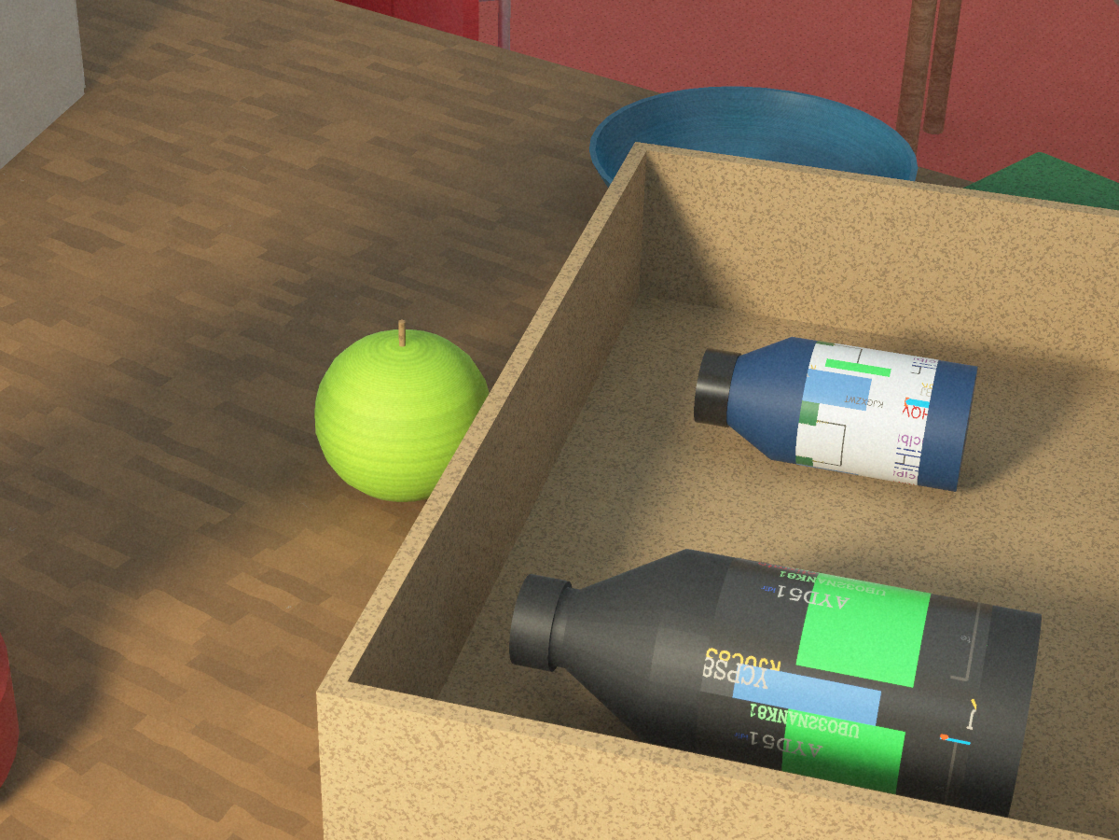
In camera coordinates, the bottle located at 798,672 has a depth of 608 mm.
In camera coordinates, the surface at 953,659 has a depth of 602 mm.
In camera coordinates, the surface at 210,448 has a depth of 801 mm.
In camera coordinates, the surface at 855,67 has a depth of 2915 mm.
In camera coordinates, the surface at 840,341 has a depth of 878 mm.
